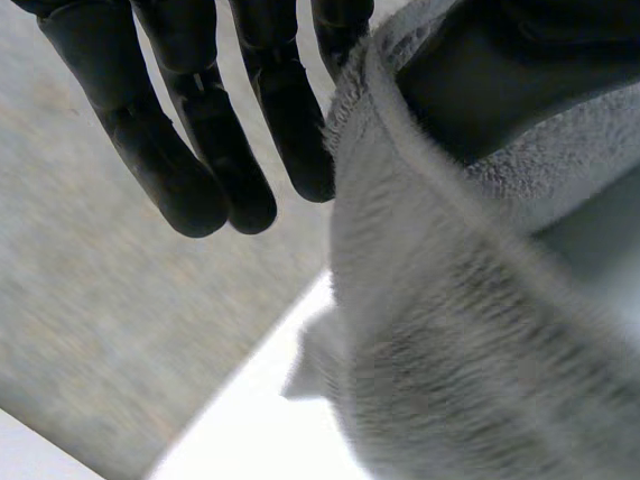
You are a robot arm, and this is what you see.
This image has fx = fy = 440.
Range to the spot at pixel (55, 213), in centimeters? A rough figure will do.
~54 cm

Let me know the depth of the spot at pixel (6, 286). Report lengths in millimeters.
~530 mm

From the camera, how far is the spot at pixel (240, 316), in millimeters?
~604 mm

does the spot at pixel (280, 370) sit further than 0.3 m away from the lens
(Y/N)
Y

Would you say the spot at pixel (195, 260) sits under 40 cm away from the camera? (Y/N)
N

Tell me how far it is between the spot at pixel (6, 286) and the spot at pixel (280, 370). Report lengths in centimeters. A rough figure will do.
~35 cm

